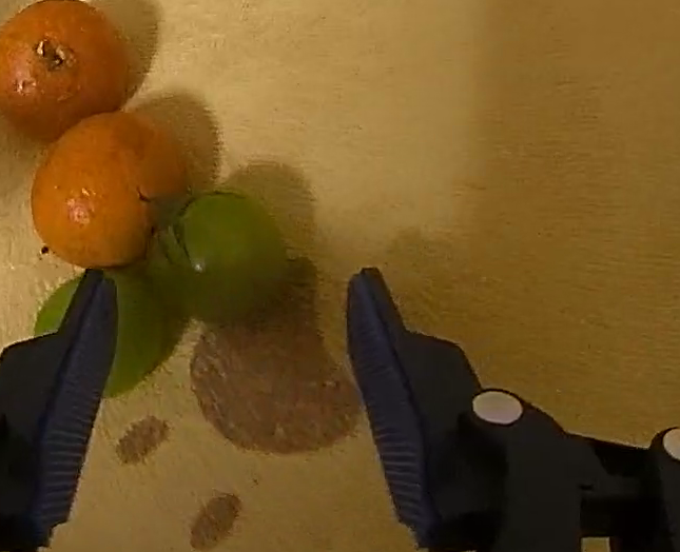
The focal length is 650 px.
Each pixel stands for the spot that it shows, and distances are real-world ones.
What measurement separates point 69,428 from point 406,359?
0.162ft

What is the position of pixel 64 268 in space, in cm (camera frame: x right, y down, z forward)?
(-6.8, 0.0, 15.2)

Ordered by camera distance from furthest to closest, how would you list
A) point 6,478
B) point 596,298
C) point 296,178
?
1. point 296,178
2. point 596,298
3. point 6,478

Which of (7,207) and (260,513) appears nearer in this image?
(260,513)

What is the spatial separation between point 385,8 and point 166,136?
2.56 inches

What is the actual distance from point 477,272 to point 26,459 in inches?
3.70

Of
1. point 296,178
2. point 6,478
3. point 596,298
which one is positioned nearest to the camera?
point 6,478

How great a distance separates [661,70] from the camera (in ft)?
0.447

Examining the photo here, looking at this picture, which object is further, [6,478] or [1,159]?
[1,159]

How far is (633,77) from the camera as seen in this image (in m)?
0.137

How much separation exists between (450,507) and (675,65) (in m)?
0.118

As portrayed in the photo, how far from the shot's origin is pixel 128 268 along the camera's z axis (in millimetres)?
138

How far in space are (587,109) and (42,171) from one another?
127 millimetres

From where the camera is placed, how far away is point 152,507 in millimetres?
132

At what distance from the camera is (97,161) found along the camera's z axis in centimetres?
13.1

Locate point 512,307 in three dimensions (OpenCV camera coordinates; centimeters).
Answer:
(3.6, 0.7, 13.1)

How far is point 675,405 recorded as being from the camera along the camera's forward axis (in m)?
0.119

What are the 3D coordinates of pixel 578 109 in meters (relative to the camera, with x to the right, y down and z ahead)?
(0.056, -0.035, 0.138)

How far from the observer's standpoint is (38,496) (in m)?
0.069

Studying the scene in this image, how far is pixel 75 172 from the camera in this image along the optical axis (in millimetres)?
132

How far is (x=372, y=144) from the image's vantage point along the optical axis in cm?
14.7

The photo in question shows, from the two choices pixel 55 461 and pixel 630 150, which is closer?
pixel 55 461

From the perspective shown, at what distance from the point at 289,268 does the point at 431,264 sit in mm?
31
